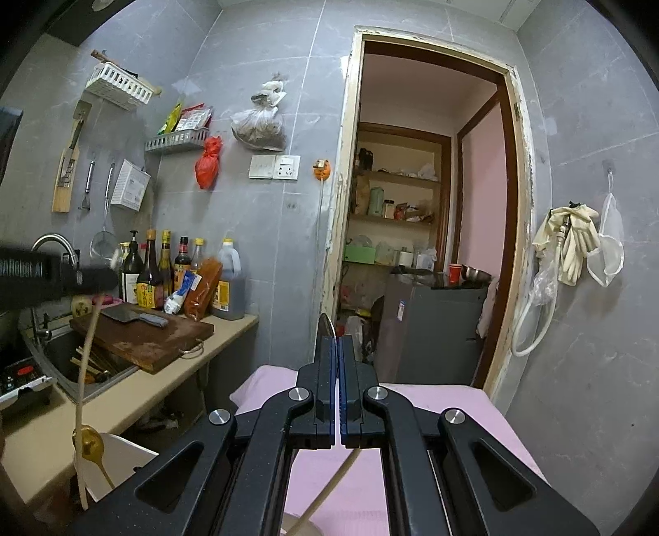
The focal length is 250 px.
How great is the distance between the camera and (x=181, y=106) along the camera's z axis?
2.323ft

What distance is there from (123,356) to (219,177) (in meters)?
0.669

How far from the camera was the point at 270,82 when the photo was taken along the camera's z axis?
0.669 metres

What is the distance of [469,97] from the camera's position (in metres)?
1.355

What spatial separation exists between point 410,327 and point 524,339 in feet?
1.819

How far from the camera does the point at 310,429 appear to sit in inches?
2.67

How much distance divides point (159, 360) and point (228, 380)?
54.1cm

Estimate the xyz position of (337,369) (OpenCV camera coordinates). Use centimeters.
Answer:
(0.3, 3.7, 10.0)

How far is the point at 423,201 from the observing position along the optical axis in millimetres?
2061

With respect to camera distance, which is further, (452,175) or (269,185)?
(452,175)

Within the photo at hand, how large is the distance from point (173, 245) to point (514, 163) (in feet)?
4.603

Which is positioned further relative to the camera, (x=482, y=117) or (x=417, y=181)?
(x=417, y=181)

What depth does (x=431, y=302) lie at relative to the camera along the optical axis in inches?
45.03

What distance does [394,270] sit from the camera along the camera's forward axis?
195.8 centimetres

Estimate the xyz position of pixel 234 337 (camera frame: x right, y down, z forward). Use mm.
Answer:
(-267, 162, 648)

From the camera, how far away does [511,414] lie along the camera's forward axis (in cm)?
75.7

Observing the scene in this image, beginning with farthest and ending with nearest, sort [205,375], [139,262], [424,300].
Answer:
[424,300] > [205,375] > [139,262]

